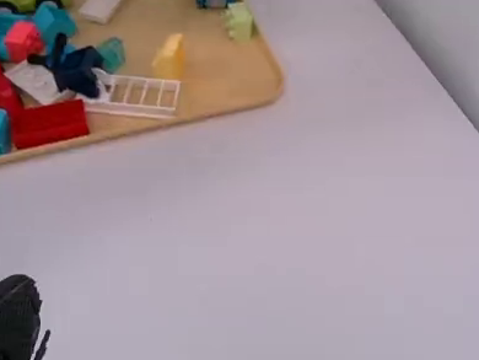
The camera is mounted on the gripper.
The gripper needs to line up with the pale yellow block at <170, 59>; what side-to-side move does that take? Looks like 10.1 cm to the left.
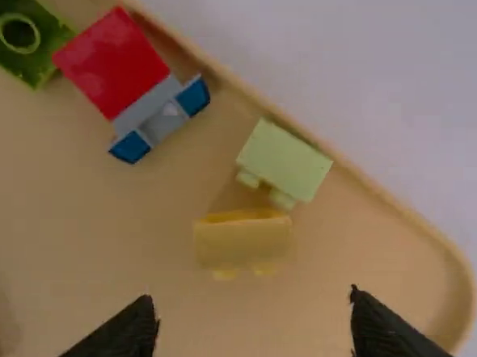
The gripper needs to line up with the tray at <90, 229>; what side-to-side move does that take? Looks like 7.6 cm to the left.
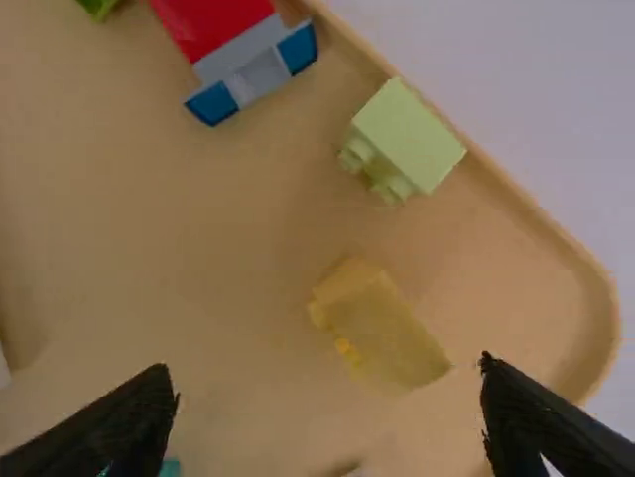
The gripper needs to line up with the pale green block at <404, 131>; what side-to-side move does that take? Looks like 2.3 cm to the right.
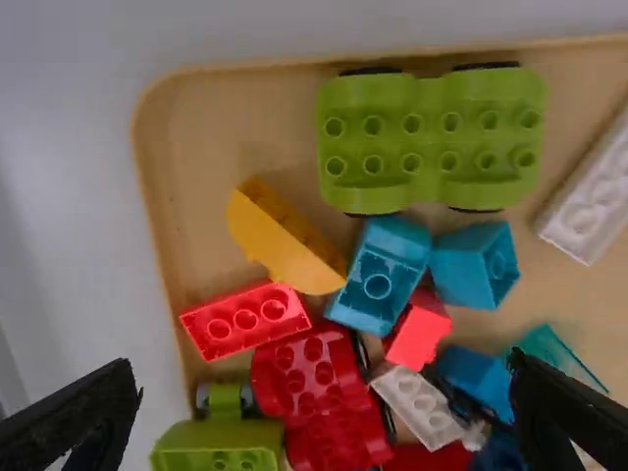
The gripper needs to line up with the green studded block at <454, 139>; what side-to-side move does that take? Looks like 5.6 cm to the right.
